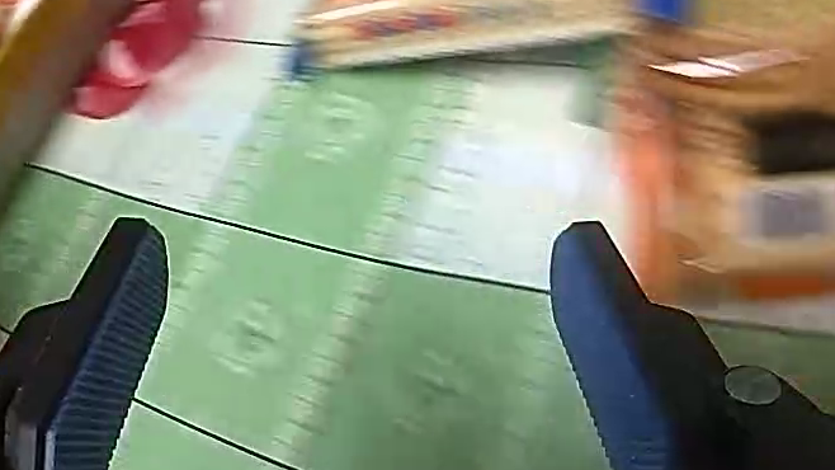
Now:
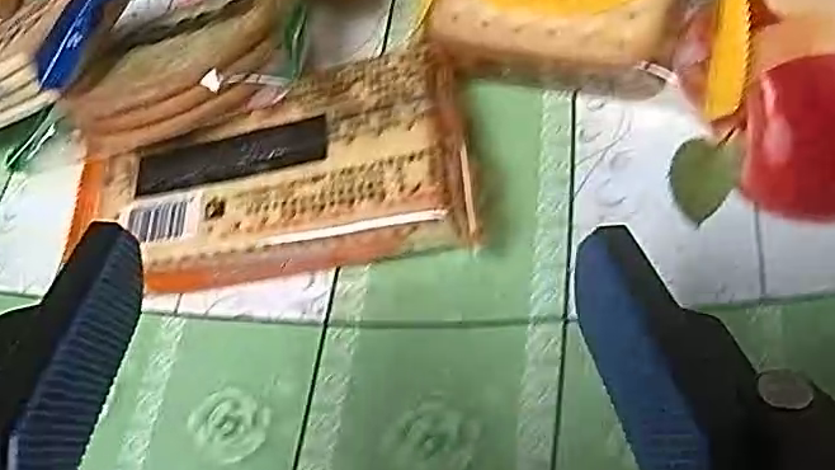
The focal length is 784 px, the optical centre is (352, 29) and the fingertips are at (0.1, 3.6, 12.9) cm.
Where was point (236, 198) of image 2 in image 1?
out of view
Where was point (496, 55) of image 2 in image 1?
out of view
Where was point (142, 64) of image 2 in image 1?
[742, 4]
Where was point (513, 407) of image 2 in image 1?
out of view
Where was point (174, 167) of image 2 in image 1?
[796, 144]
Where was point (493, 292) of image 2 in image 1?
out of view
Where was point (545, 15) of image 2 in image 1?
out of view
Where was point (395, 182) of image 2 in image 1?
out of view
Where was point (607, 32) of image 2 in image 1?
out of view
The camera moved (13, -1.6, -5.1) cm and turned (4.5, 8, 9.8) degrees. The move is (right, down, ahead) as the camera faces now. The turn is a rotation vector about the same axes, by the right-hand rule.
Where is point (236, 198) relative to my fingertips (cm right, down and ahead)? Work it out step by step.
In image 1: out of view, so can't triangulate
Estimated depth ~ 20.0 cm
Right of the camera = (x - centre x) * depth / focal length = (236 - 352) * 20.0 / 784 = -3.0 cm
Down from the camera = (y - centre y) * depth / focal length = (198 - 29) * 20.0 / 784 = 4.3 cm
Offset = (right, down, depth) - fingertips = (-3.0, 4.3, 20.0) - (0.1, 3.6, 12.9) = (-3.1, 0.7, 7.1) cm
Between the fingers? no
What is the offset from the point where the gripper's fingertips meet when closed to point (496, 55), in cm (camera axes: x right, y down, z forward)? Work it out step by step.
In image 1: out of view, so can't triangulate
Estimated depth ~ 21.1 cm
Right of the camera = (x - centre x) * depth / focal length = (496 - 352) * 21.1 / 784 = 3.9 cm
Down from the camera = (y - centre y) * depth / focal length = (55 - 29) * 21.1 / 784 = 0.7 cm
Offset = (right, down, depth) - fingertips = (3.9, 0.7, 21.1) - (0.1, 3.6, 12.9) = (3.8, -2.9, 8.2) cm
Between the fingers? no
